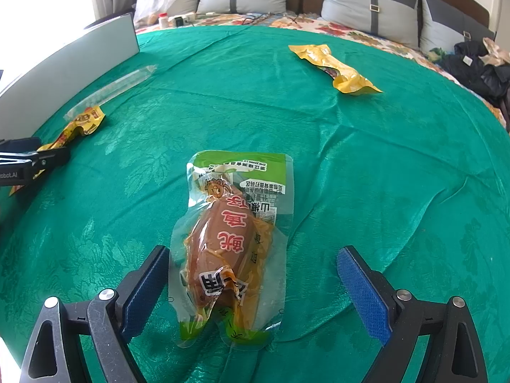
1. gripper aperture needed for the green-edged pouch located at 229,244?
It's about 6.0cm across.
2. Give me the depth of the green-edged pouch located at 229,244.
The depth is 9.6cm.
